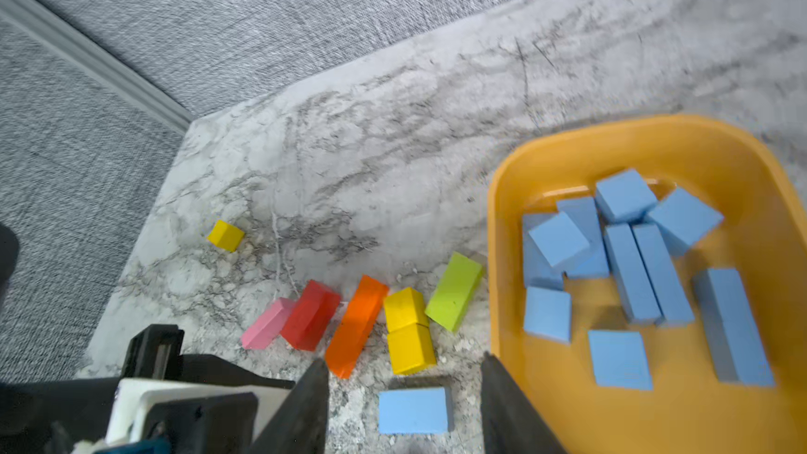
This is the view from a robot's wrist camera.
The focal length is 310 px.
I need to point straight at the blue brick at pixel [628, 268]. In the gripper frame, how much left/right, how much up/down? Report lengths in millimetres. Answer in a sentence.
To line the gripper up with the blue brick at pixel [628, 268] in its own frame, it should move 155 millimetres right and 50 millimetres down.
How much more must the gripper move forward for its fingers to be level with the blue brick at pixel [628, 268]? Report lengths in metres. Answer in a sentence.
To be level with the blue brick at pixel [628, 268], the gripper must still advance 0.11 metres.
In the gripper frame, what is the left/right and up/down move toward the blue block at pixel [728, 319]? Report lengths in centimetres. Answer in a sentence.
The in-plane displacement from the gripper axis to the blue block at pixel [728, 319] amounts to 19 centimetres right and 6 centimetres down.
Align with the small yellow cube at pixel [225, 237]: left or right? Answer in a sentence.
The small yellow cube at pixel [225, 237] lies to the gripper's left.
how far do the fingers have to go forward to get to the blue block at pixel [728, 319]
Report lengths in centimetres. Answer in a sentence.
For the fingertips to be even with the blue block at pixel [728, 319], the arm must advance 8 centimetres.
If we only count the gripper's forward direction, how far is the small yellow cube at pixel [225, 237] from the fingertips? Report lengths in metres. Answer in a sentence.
Along where the gripper points, the separation between its tips and the small yellow cube at pixel [225, 237] is 0.32 metres.
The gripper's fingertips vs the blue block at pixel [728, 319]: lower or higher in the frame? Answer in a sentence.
In the frame, the gripper's fingertips appear lower than the blue block at pixel [728, 319].
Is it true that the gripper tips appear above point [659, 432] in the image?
Yes.
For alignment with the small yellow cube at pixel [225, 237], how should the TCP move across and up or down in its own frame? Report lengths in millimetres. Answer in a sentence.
Aligning the claw with the small yellow cube at pixel [225, 237] in the gripper frame takes 264 millimetres left and 163 millimetres down.
